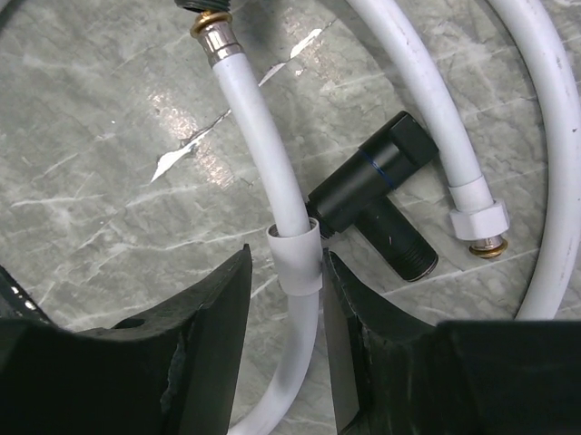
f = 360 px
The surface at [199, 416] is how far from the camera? Roughly 0.079 metres from the viewpoint.
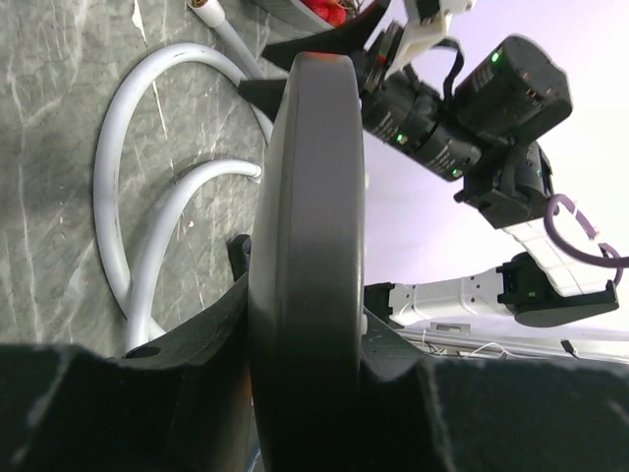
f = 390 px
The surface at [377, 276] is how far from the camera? Roughly 1.038 metres from the viewpoint.
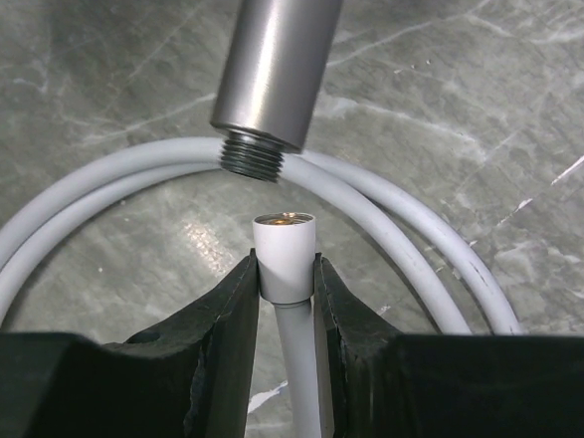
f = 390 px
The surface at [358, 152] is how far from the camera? Roughly 0.236 metres from the viewpoint.
